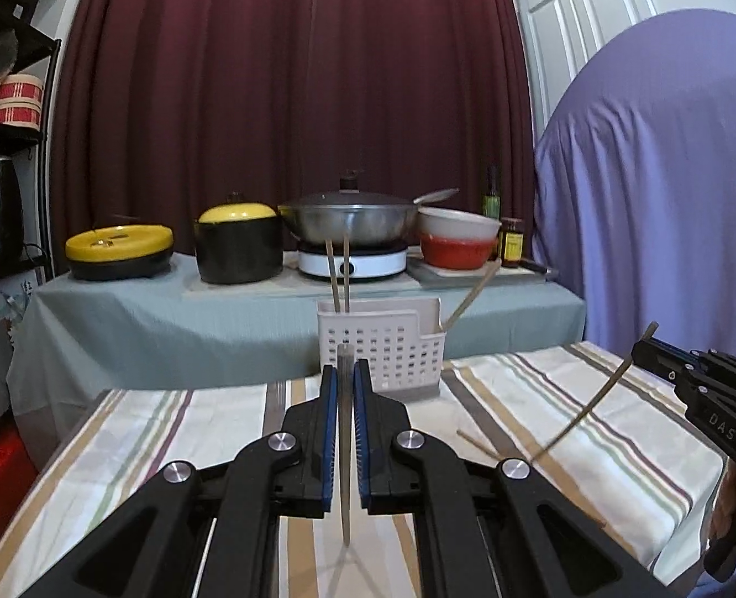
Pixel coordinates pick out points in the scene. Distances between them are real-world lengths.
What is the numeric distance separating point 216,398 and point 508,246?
0.765 m

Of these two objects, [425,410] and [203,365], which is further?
[203,365]

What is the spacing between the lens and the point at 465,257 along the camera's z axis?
0.787 meters

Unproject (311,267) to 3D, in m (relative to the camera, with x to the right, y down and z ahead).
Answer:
(-0.121, -0.069, 0.723)

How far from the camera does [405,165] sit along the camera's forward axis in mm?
1107

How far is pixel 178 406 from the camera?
0.449 metres

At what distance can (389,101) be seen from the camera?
3.340ft

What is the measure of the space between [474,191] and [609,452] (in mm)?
1032

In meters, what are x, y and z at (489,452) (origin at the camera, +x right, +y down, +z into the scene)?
(0.155, 0.193, 0.377)

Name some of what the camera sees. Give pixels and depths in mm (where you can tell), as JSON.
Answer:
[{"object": "wooden chopstick", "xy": [343, 464]}, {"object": "striped tablecloth", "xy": [130, 442], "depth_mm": 347}]

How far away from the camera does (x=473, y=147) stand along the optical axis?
3.659 feet

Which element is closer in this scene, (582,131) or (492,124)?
(582,131)

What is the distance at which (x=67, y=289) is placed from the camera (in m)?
0.522

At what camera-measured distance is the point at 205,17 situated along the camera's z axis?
0.788 m

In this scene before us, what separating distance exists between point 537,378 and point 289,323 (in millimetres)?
474

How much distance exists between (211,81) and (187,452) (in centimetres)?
111.0

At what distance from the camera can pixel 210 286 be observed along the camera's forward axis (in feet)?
2.318

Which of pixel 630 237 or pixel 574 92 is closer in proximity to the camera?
pixel 630 237
